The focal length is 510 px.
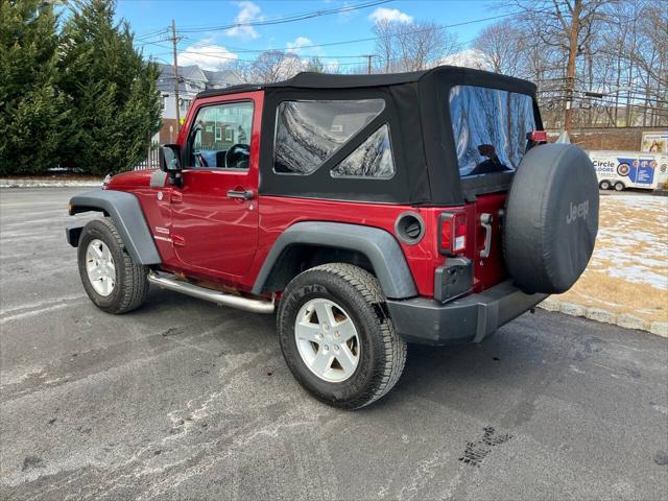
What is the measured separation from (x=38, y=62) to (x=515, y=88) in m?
20.1

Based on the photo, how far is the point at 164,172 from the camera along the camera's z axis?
169 inches

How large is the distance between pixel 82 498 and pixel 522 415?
2.49 meters

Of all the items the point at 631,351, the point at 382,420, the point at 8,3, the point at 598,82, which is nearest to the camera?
the point at 382,420

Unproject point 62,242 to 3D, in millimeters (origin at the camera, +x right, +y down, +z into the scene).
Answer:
(-4461, -128, 8289)

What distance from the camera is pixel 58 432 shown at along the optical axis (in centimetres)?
288

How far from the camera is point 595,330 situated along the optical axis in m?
4.75

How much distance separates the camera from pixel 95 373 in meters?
3.62

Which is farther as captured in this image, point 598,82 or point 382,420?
point 598,82

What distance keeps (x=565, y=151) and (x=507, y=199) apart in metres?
0.47

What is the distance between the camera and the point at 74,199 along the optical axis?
5.01 metres

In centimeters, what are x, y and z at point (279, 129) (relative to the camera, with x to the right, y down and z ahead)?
(-38, -83, 346)

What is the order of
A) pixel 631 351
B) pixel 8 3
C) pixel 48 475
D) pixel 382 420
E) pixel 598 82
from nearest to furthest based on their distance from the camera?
pixel 48 475, pixel 382 420, pixel 631 351, pixel 8 3, pixel 598 82

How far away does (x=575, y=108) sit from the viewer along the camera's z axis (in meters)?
33.4

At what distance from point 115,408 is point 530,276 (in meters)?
2.69

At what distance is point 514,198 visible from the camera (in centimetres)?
300

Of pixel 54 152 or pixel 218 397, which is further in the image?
pixel 54 152

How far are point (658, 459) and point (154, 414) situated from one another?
2.88m

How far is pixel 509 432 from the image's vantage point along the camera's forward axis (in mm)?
2973

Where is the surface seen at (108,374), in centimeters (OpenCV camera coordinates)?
(-162, 88, 361)

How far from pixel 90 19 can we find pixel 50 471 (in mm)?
23119

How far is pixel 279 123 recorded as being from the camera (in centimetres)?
346

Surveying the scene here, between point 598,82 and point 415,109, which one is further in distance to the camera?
point 598,82
